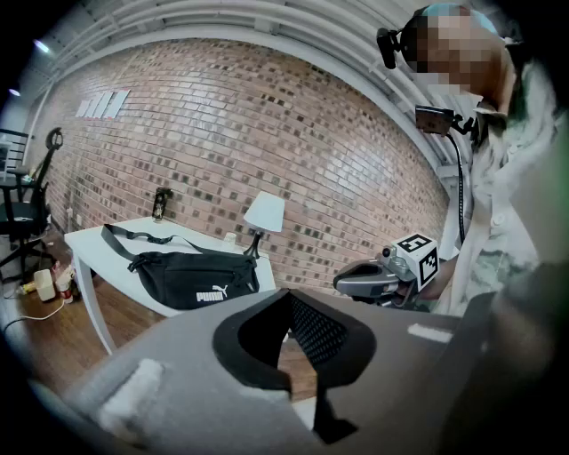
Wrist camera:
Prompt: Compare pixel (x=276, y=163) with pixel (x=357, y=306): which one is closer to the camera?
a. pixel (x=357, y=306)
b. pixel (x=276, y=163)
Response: a.

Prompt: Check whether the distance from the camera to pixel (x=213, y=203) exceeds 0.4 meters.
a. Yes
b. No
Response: a.

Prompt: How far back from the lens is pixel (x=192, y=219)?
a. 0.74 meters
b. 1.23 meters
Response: a.

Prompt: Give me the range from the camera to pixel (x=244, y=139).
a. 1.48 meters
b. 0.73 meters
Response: b.

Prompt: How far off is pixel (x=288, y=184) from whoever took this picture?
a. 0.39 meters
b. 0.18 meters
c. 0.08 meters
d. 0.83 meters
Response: d.

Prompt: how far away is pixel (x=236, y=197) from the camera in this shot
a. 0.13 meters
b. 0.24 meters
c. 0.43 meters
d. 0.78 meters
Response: d.

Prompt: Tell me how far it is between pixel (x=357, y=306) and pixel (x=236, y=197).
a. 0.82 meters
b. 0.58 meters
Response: a.

